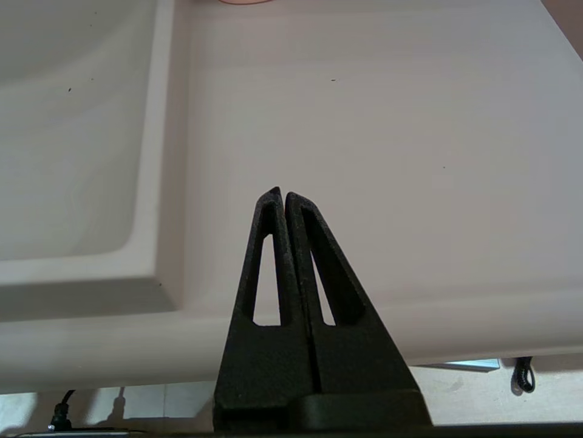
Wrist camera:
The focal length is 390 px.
> Which has the larger distance to the camera, the spot at pixel column 378, row 250 or the spot at pixel column 34, row 20?
[1] the spot at pixel column 34, row 20
[2] the spot at pixel column 378, row 250
[1]
> Which is nearer in depth, the spot at pixel column 454, row 236 or the counter at column 384, row 121?
[1] the counter at column 384, row 121
[2] the spot at pixel column 454, row 236
[2]
> Measure how much further back the spot at pixel column 351, row 39 is relative to the spot at pixel column 430, row 265.
[1] 11.2 centimetres
[2] 4.3 centimetres
[3] 2.7 centimetres
[4] 6.9 centimetres
[1]
